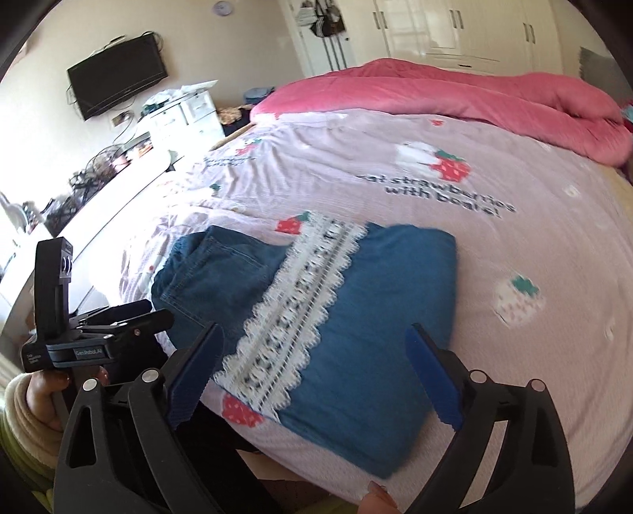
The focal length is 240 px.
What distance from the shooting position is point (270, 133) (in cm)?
73.8

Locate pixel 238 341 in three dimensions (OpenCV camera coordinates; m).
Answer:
(-0.071, 0.076, 0.211)

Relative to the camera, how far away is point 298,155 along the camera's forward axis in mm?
530

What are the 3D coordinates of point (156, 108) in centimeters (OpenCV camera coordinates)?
(-110.2, -106.0, 117.4)

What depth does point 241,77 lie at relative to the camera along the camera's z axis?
6.345ft

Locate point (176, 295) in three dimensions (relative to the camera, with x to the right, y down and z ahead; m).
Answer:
(-0.156, 0.040, 0.242)

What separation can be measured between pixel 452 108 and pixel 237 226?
0.639 metres

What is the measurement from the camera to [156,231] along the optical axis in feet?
1.504

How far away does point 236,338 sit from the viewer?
216 millimetres

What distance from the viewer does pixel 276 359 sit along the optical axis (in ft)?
0.622

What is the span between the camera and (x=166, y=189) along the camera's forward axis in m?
0.629

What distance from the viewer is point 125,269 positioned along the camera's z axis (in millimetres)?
406

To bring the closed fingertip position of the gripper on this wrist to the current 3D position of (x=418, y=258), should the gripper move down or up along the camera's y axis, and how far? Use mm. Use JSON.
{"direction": "up", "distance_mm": 38}

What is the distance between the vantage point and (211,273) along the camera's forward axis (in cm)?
26.0

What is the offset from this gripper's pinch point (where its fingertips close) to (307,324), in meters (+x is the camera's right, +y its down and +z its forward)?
(-0.006, 0.018, 0.071)

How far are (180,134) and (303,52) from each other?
247.9 cm

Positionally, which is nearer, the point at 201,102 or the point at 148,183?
the point at 148,183

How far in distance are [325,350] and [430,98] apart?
2.309ft

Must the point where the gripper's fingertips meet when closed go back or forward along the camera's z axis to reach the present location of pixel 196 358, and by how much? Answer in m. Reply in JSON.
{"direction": "back", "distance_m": 0.050}

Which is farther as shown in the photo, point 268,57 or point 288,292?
point 268,57

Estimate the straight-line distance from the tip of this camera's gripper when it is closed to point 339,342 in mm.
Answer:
64

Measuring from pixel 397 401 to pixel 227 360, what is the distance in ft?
0.478

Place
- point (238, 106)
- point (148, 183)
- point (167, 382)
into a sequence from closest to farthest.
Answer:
point (167, 382) → point (148, 183) → point (238, 106)

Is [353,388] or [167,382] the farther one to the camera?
[353,388]

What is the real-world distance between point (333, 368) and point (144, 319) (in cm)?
16.2

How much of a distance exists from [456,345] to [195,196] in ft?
1.903

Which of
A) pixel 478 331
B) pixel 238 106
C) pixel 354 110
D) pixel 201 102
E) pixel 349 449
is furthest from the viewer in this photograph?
pixel 238 106
